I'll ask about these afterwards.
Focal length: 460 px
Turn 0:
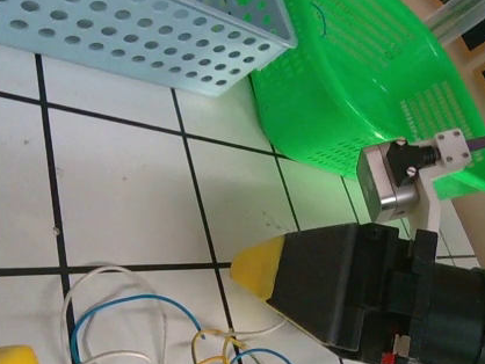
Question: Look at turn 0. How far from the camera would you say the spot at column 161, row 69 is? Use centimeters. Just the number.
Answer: 32.2

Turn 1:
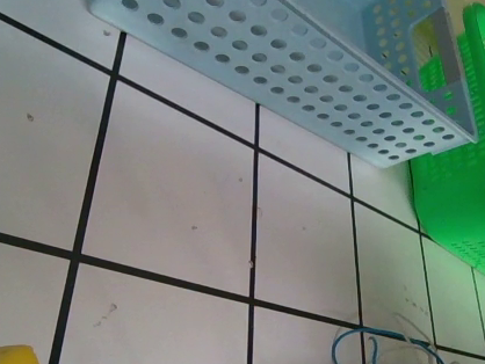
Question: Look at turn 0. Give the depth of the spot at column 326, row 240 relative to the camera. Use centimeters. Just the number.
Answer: 22.2

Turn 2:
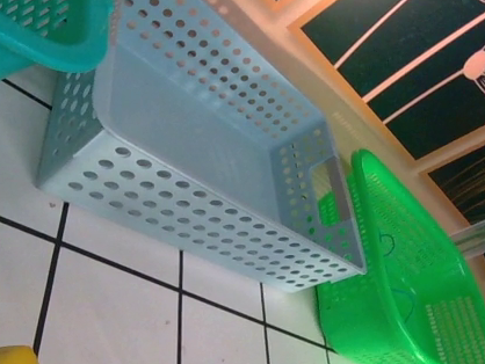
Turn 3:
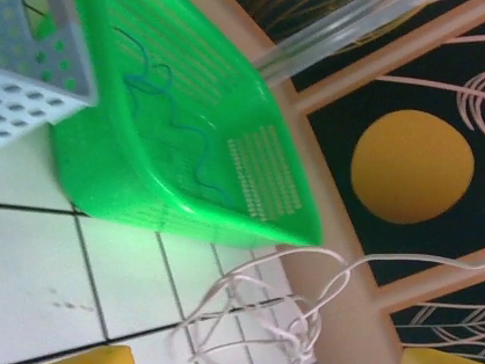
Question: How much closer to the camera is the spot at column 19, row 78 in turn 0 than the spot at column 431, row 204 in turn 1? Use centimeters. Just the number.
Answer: 13.0

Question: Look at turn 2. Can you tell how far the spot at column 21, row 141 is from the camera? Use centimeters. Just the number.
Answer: 29.6

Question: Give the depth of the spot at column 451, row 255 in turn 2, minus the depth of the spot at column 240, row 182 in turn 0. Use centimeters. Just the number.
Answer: 34.6

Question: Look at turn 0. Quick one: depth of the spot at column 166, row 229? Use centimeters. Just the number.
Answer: 28.4

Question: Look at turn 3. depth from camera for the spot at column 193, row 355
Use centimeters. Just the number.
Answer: 40.3

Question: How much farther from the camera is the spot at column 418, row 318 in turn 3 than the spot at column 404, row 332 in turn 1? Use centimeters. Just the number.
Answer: 32.4

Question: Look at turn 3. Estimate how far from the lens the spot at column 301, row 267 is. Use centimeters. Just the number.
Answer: 73.9

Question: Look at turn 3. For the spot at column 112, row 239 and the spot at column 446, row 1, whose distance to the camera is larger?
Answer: spot at column 446, row 1

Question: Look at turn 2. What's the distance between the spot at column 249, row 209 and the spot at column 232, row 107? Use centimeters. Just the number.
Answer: 21.5

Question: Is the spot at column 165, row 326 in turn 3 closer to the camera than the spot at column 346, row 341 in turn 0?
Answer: Nope

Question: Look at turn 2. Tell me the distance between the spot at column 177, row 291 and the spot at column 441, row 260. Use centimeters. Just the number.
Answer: 51.8

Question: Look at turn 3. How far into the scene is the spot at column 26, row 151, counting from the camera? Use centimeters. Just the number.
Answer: 33.8

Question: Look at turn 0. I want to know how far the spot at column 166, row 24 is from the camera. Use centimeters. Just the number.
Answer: 28.0

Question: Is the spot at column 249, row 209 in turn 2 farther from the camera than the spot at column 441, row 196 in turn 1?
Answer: Nope

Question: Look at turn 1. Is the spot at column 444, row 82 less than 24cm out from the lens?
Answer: Nope

